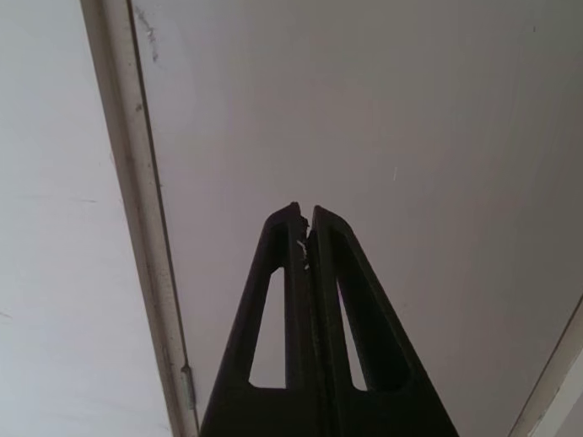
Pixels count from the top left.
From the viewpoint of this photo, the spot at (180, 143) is 0.577m away.
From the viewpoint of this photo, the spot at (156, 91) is 0.542m away.
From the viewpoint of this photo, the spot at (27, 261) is 0.664m away.
